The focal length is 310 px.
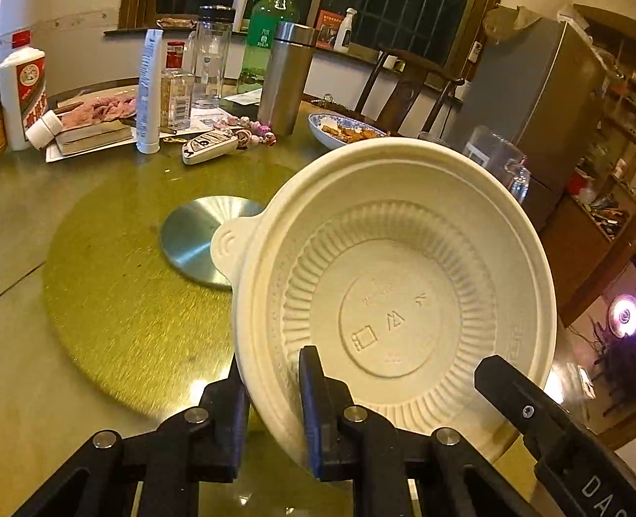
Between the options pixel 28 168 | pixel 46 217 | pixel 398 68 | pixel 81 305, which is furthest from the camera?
pixel 398 68

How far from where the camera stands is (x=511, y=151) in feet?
0.997

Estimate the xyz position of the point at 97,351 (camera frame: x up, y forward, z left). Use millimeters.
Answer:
(-60, 156, 143)

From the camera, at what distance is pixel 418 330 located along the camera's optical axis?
0.152 metres

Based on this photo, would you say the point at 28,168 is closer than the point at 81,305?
No

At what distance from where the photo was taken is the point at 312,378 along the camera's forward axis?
0.095 metres

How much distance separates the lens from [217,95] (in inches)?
19.74

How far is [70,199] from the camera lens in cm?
25.8

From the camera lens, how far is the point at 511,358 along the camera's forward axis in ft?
0.423

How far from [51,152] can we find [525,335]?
0.515 m

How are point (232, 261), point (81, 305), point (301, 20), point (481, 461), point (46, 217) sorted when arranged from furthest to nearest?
point (301, 20) > point (46, 217) > point (81, 305) > point (232, 261) > point (481, 461)

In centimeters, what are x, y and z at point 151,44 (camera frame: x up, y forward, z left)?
(25.1, 24.6, 17.6)

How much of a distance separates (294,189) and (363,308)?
2.79 inches

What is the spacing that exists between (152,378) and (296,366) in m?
0.105

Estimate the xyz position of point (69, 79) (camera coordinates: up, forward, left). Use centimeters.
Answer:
(100.6, 100.3, 126.0)

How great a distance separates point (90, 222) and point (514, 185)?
0.456 meters

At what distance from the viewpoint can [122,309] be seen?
0.184 m

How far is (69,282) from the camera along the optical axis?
0.180m

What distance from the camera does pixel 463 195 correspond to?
140 millimetres

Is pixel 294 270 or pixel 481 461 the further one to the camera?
pixel 294 270

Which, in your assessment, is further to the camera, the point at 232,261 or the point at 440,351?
the point at 440,351

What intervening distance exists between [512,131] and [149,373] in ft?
5.033

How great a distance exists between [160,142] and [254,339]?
1.247 ft
